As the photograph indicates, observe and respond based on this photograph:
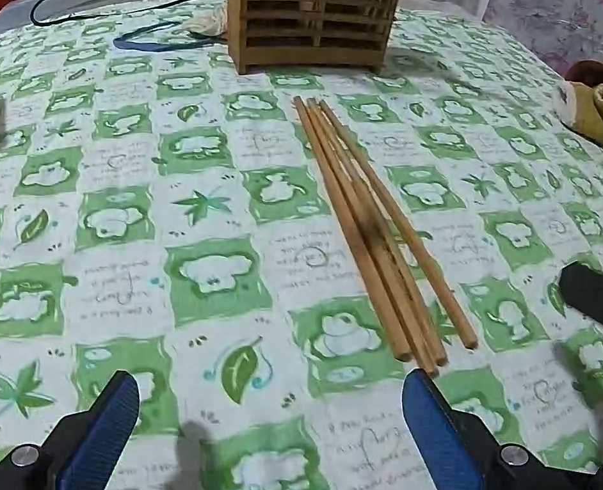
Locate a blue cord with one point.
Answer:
(155, 34)

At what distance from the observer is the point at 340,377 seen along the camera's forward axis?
153mm

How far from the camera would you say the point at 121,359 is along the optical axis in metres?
0.14

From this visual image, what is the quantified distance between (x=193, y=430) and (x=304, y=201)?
134 mm

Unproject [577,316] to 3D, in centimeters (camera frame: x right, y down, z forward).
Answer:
(16.6, 3.9, 19.1)

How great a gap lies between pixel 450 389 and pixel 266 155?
6.67 inches

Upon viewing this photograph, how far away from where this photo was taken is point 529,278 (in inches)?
8.06

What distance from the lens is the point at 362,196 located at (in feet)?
0.74

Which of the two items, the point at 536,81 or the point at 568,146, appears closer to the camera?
the point at 568,146

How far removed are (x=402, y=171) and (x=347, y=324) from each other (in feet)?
0.41

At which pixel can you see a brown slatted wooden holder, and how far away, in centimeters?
(312, 8), 29.1 centimeters

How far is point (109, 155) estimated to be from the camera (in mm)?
224

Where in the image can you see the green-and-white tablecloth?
(143, 219)

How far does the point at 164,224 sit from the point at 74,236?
0.05m

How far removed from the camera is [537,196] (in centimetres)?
26.0

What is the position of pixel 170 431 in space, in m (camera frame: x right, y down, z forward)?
(-0.048, 0.068, 0.127)

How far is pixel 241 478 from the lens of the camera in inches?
4.72

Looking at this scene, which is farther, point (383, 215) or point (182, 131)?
point (182, 131)

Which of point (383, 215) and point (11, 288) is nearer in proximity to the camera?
point (11, 288)

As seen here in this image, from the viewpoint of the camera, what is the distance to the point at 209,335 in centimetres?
15.7
